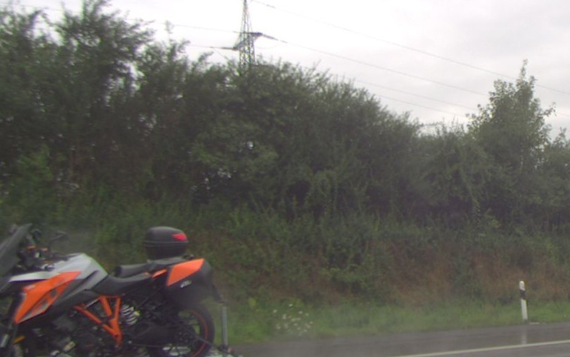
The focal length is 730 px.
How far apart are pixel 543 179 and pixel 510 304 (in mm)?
7927

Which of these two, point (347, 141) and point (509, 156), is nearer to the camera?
point (347, 141)

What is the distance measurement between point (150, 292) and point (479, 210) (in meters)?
21.1

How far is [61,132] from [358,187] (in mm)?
8912

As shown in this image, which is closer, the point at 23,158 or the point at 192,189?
the point at 23,158

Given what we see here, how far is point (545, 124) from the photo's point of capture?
30.9 metres

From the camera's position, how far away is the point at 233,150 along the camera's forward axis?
21.6m

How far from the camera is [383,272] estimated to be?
21243 millimetres

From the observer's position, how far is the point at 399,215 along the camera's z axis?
1000 inches

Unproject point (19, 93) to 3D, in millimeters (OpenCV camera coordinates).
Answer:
(-5912, -1789, 18739)

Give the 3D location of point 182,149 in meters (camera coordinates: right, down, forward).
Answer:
(-2.72, -0.70, 21.38)

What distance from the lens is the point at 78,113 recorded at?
19.5 meters

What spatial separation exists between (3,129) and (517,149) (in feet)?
57.0

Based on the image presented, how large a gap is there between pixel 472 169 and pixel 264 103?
315 inches

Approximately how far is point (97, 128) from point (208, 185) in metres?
3.37

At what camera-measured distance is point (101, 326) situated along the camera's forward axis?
654 cm

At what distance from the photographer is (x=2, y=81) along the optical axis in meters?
18.5

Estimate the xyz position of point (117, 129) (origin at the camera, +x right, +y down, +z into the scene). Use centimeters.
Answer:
(-428, -116, 2088)

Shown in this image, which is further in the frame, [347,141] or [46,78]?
[347,141]

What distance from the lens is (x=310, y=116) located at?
24.1m

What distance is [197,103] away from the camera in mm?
21446

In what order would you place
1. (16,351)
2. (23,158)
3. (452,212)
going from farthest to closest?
(452,212), (23,158), (16,351)

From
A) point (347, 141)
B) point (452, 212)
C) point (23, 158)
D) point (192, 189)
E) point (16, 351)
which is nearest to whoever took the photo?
point (16, 351)
